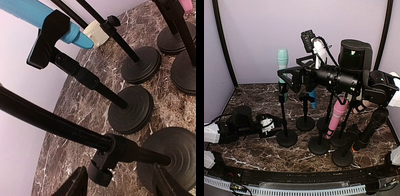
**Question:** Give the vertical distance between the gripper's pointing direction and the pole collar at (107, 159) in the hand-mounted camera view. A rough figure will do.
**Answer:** Up by 4 millimetres.

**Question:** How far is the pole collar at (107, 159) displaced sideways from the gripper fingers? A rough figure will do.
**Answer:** Left by 10 millimetres.

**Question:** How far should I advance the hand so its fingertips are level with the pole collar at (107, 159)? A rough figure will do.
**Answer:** Approximately 10 millimetres.

